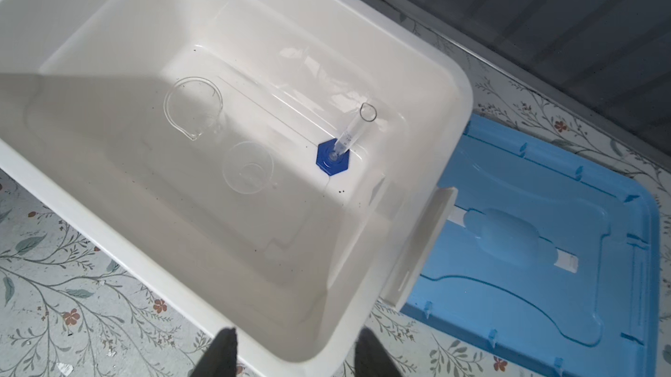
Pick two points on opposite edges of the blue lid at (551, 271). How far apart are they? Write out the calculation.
Actual size: about 25.3 cm
Edges: (514, 361), (596, 164)
Size in the image = sqrt((596 - 514)^2 + (361 - 164)^2) = 213 px
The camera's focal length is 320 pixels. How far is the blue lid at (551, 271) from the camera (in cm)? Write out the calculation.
Depth = focal length * actual size / size in the image = 320 * 25.3 / 213 = 38.0 cm
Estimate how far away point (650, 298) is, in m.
0.360
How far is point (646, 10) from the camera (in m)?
0.338
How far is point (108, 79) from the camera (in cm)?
33.3
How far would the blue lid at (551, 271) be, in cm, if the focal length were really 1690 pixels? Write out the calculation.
Depth = focal length * actual size / size in the image = 1690 * 25.3 / 213 = 200.7 cm
